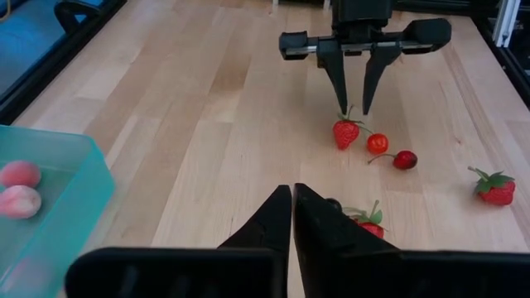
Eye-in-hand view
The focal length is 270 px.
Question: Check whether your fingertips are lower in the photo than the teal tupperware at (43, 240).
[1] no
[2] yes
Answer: 1

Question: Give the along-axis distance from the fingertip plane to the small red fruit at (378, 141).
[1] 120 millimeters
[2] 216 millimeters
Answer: 2

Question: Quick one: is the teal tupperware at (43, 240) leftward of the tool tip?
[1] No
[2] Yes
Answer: 2

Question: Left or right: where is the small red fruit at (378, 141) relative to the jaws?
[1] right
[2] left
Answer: 1

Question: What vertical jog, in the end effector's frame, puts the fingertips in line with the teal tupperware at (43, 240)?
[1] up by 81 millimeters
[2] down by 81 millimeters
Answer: 2

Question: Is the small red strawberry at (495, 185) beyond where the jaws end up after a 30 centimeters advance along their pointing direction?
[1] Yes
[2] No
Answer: 2

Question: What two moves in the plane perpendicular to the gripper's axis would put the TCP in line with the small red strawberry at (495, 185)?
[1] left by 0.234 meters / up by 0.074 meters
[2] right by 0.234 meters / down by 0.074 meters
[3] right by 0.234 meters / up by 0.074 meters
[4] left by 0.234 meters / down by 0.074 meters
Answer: 2

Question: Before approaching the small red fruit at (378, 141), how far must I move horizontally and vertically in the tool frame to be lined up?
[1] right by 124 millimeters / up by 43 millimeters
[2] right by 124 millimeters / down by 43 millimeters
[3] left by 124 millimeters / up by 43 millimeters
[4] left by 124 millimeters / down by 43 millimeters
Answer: 2

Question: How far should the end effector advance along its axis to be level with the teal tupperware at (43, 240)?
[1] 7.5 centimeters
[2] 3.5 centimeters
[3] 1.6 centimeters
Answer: 1

